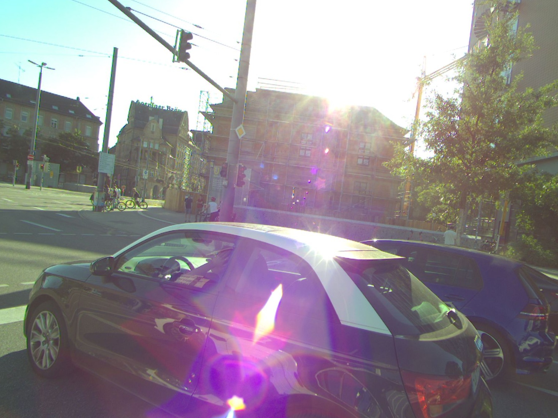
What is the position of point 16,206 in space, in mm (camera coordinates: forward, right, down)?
(20932, -14434, -100)

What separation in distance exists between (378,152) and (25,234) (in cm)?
3254

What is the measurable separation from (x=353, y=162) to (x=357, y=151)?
121 cm

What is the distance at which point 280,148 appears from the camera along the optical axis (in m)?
37.6

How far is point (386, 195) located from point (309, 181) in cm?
821

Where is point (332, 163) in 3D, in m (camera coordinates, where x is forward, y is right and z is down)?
(37.20, 5.56, -4.47)

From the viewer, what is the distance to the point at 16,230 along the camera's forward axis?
39.5ft

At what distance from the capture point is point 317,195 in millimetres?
37353

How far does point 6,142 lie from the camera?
7172 centimetres

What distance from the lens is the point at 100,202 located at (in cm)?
2462

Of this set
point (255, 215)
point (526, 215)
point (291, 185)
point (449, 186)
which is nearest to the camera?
point (449, 186)

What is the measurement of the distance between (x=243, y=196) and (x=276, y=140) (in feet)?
36.4

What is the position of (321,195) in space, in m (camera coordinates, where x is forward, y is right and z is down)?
(37.32, 4.47, -1.27)

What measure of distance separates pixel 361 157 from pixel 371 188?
262 inches

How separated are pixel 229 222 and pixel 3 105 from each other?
307ft

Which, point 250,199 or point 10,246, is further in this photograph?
point 250,199

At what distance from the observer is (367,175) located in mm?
36618

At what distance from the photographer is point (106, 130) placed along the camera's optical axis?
24.6m

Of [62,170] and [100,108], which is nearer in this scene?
[100,108]

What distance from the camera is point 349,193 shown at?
3674 centimetres

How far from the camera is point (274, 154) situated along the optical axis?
38.4 meters

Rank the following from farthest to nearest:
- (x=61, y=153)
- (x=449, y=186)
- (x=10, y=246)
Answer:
(x=61, y=153) > (x=449, y=186) > (x=10, y=246)

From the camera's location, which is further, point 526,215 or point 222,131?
point 222,131
